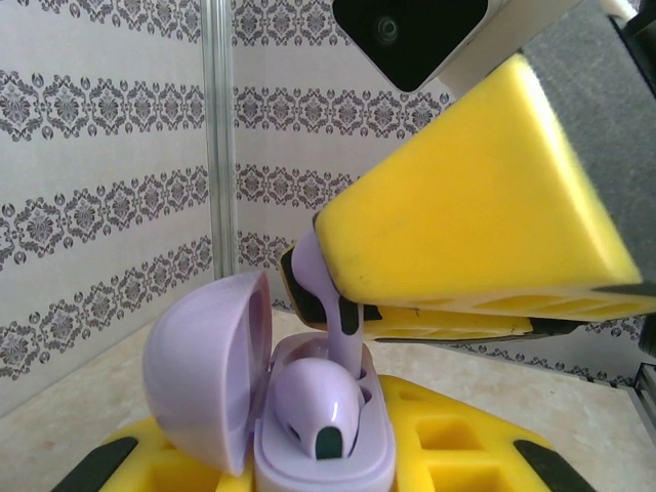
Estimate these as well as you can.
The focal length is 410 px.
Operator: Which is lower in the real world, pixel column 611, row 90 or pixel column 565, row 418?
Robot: pixel column 565, row 418
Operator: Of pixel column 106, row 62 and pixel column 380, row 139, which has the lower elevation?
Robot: pixel column 380, row 139
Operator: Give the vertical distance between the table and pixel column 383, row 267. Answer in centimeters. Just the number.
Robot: 33.0
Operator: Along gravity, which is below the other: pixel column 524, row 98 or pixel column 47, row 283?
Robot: pixel column 47, row 283
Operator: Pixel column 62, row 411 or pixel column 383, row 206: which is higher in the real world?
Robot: pixel column 383, row 206
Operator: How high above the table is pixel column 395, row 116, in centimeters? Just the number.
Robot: 33.4
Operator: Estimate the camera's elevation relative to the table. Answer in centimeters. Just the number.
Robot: 35.3
